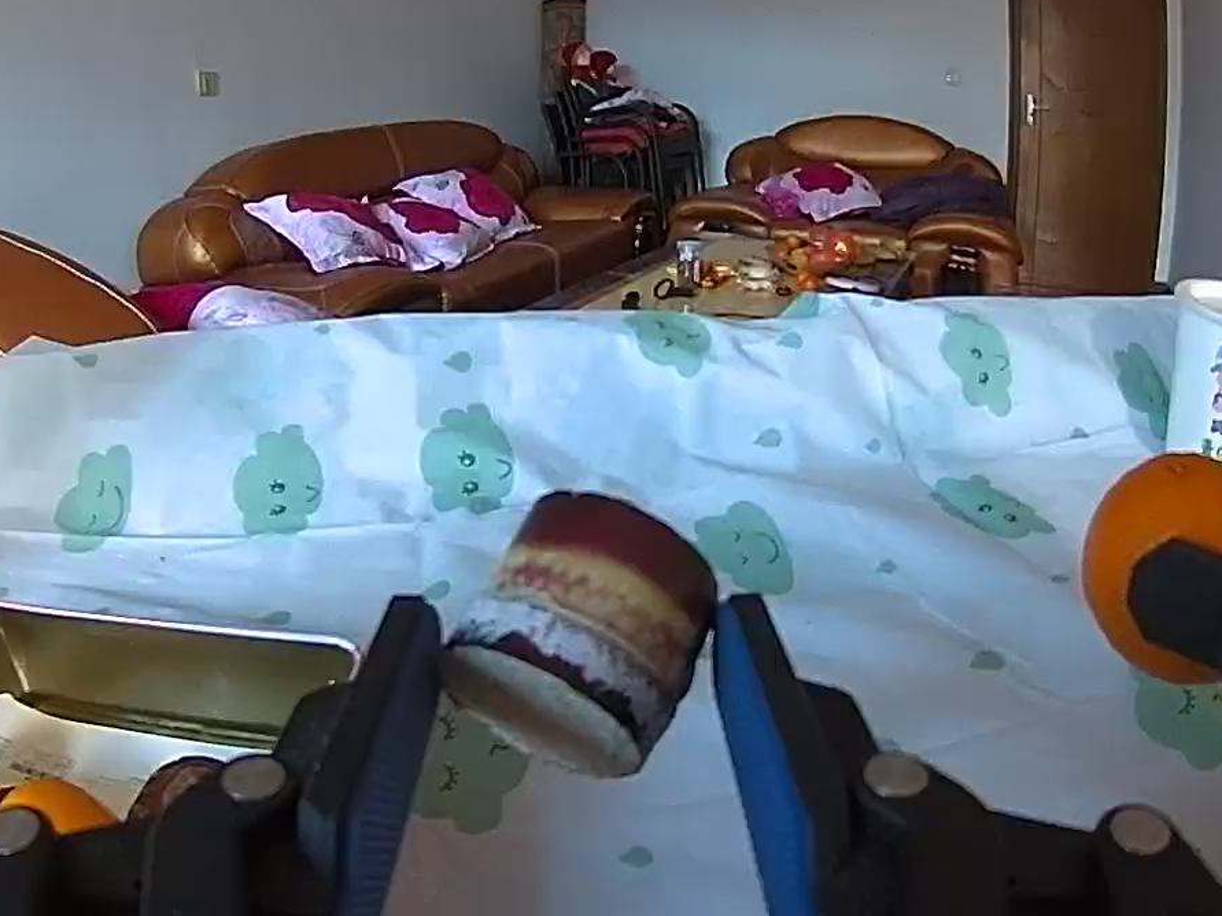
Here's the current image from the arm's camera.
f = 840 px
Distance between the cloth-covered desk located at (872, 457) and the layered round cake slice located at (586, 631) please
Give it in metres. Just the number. 0.338
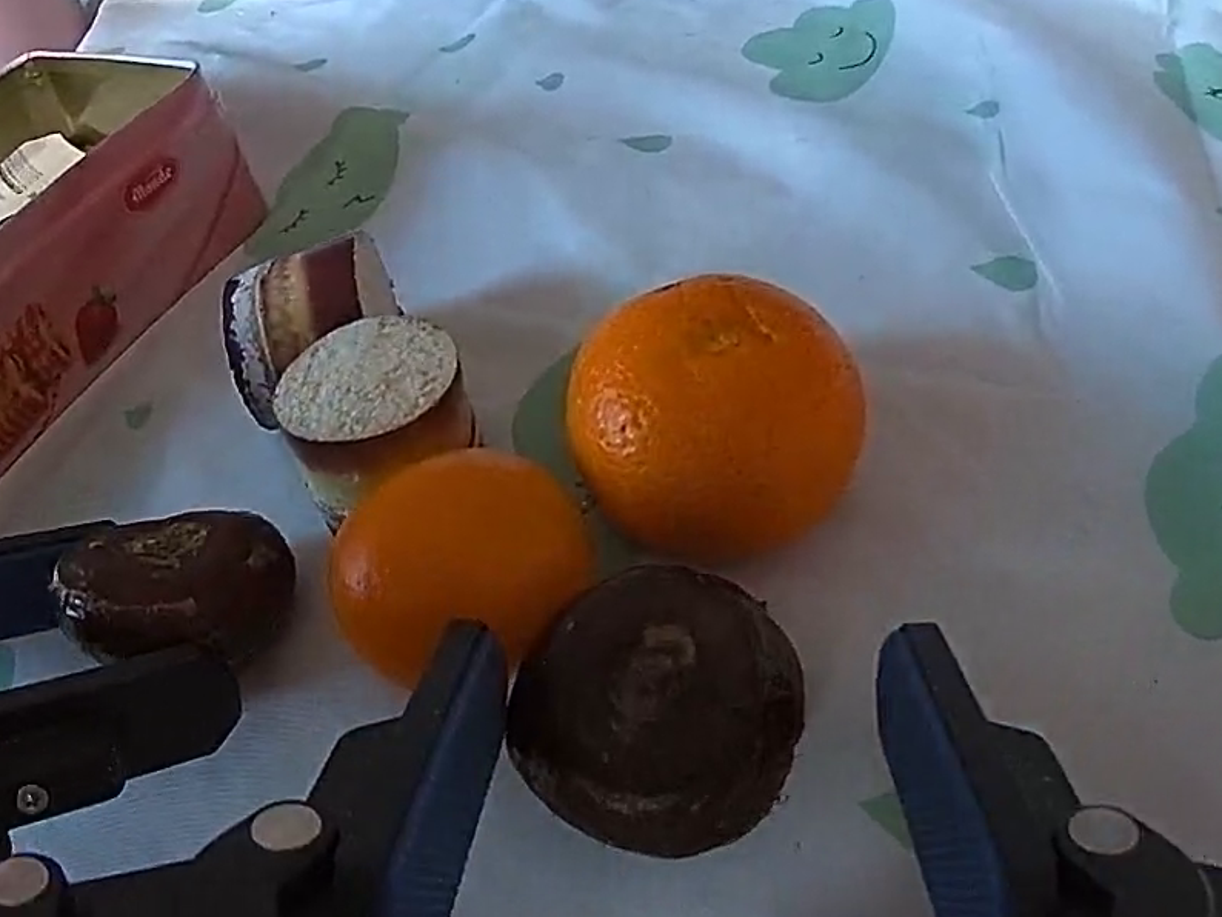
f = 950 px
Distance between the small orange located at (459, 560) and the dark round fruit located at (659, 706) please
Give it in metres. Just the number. 0.035
